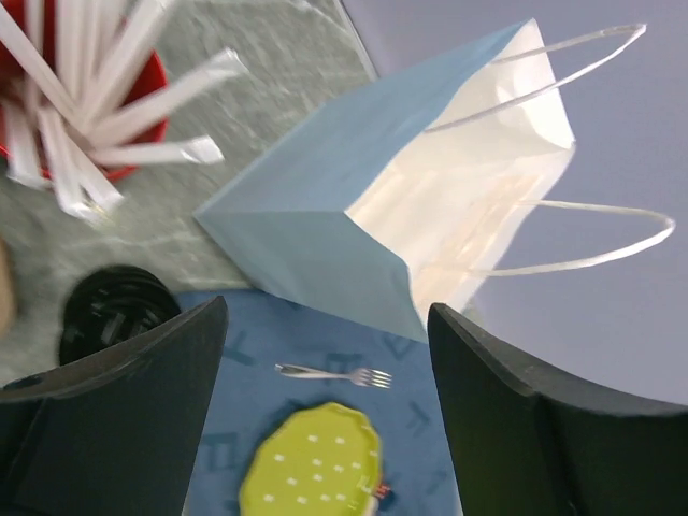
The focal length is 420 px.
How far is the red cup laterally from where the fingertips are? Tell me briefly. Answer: About 12.1 centimetres to the left.
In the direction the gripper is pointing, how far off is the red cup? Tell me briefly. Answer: 18.2 centimetres from the fingertips.
